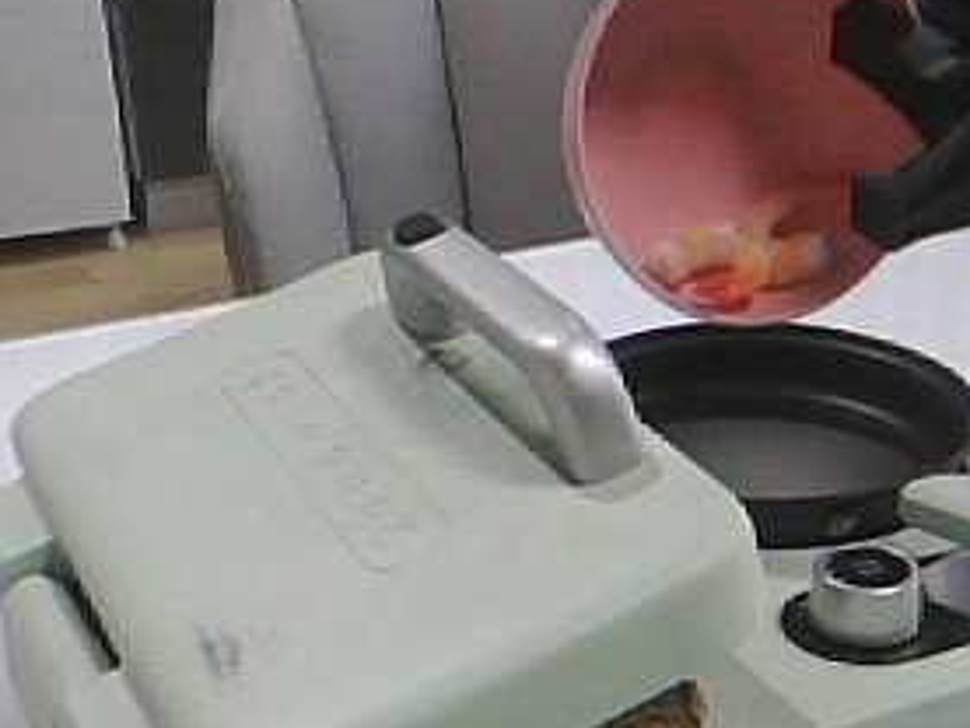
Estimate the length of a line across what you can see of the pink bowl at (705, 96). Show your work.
True size ≈ 10.8 cm
Edges: (563, 129), (888, 104)
Size in pixels = √((888 − 563)² + (129 − 104)²) = 326 px
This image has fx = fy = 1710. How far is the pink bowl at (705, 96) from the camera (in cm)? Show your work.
Distance from the camera = focal length × true size / size in pixels = 1710 × 10.8 / 326 = 56.7 cm
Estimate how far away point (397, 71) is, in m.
1.469
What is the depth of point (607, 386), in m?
0.471
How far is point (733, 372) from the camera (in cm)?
70.9
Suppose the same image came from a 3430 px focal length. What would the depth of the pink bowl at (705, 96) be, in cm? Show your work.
Distance from the camera = focal length × true size / size in pixels = 3430 × 10.8 / 326 = 113.6 cm
